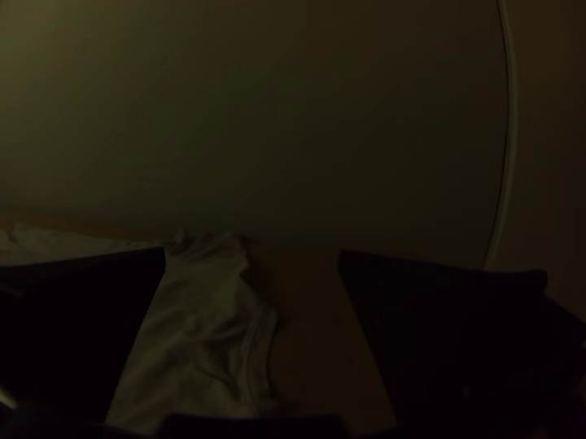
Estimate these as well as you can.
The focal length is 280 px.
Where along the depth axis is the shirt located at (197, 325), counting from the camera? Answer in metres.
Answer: 0.317 m
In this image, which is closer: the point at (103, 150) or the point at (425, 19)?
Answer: the point at (425, 19)
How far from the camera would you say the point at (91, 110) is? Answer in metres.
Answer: 0.520 m
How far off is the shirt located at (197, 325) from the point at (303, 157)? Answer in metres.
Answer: 0.375 m
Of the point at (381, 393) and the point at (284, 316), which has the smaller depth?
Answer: the point at (381, 393)
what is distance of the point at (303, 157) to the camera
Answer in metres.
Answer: 0.551 m
